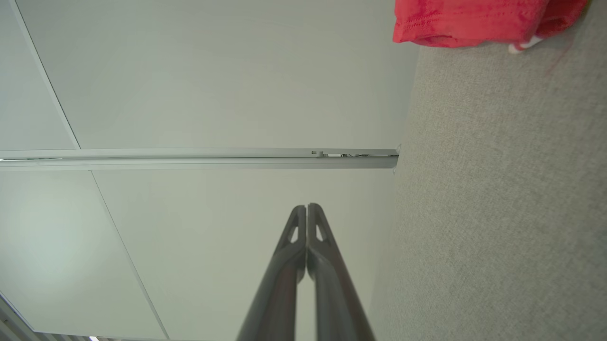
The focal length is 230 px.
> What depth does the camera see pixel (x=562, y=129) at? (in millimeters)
119 mm
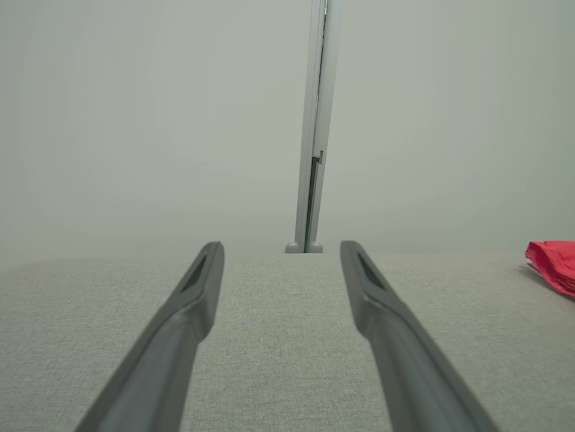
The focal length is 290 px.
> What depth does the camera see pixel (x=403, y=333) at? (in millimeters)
66 mm
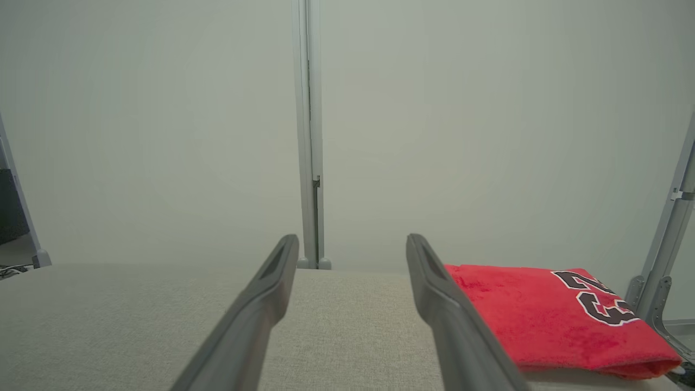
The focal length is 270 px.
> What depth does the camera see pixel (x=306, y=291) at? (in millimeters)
422 mm
